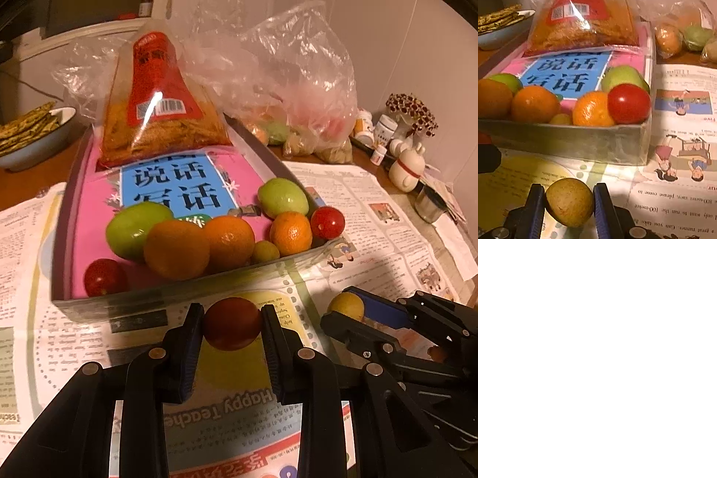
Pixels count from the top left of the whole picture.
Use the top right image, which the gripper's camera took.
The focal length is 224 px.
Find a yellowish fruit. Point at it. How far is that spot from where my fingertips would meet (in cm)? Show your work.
Where the fingertips would meet: pixel (572, 193), depth: about 12.9 cm
Yellowish fruit: pixel (569, 201), depth: about 10.4 cm
Forward = object depth - fingertip depth = 10.4 - 12.9 = -2.5 cm
Right of the fingertips: about -0.1 cm
Down from the fingertips: about -0.3 cm
Straight-line distance = sqrt(forward^2 + right^2 + down^2) = sqrt((-2.5)^2 + (-0.1)^2 + (-0.3)^2) = 2.5 cm
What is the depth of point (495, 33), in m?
0.421
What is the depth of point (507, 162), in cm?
19.3
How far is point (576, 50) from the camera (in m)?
0.315
